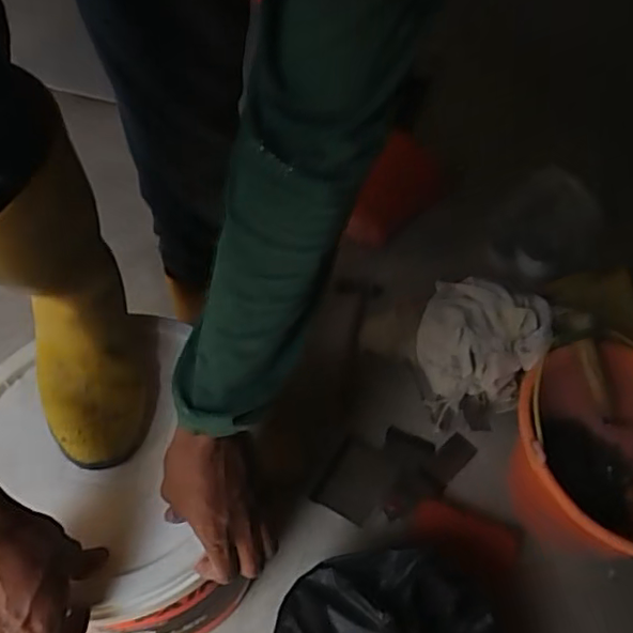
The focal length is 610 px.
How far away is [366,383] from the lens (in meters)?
1.069

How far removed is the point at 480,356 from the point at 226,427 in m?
0.546

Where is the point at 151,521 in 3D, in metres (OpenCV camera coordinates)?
(-0.153, 0.189, 0.568)

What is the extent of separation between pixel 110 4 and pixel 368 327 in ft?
2.371

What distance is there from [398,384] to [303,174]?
2.382ft

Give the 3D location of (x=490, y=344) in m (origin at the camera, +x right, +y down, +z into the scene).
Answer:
(0.259, 0.042, 0.916)

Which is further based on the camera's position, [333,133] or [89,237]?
[89,237]

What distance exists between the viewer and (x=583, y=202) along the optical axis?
1085 mm

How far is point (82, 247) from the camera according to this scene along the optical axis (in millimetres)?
516

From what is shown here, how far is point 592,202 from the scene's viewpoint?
3.521 feet

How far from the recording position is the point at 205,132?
1.846 feet

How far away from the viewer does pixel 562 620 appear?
863mm

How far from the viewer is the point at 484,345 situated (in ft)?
3.011

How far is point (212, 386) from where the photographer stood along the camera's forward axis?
1.548 feet

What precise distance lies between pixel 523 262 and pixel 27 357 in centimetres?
88.4

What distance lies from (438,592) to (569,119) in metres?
0.905

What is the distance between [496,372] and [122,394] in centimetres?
55.0

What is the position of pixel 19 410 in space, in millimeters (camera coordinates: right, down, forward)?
(-309, 97, 639)

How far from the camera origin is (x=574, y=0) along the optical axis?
1.190m

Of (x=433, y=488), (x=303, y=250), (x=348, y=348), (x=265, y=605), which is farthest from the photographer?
(x=348, y=348)

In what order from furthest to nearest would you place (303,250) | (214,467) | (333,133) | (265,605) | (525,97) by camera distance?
(525,97) > (265,605) > (214,467) > (303,250) > (333,133)

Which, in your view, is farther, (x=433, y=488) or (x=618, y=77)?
(x=618, y=77)

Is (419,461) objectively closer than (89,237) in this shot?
No
